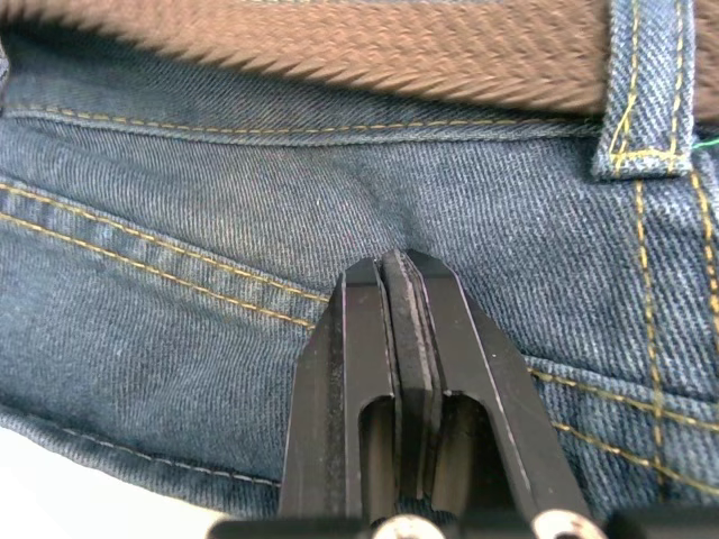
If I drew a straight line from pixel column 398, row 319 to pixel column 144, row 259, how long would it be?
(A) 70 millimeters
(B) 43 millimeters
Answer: A
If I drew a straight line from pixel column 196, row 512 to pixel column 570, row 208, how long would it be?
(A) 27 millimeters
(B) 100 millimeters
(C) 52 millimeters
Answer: B
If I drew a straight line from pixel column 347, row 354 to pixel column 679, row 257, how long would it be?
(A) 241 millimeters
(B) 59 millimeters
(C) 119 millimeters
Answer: B
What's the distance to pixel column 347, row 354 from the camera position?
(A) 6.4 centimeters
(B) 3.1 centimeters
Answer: A
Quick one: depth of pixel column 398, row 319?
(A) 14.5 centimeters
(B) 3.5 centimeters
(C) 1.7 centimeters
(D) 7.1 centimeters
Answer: D
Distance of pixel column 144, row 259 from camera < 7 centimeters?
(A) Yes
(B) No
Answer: B
